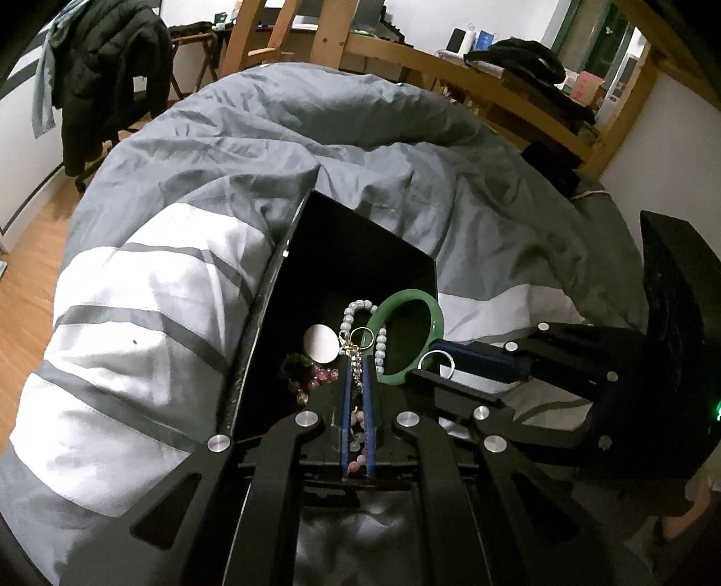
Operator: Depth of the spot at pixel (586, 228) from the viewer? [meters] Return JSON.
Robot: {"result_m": 0.426}
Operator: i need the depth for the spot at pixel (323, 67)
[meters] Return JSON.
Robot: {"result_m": 0.397}
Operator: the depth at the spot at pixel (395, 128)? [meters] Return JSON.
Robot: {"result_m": 0.369}
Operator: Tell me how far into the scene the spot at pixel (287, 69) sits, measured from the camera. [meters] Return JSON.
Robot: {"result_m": 0.336}
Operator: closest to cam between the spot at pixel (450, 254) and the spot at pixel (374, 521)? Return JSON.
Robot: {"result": "spot at pixel (374, 521)"}
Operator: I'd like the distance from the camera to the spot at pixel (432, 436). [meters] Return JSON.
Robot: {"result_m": 0.071}
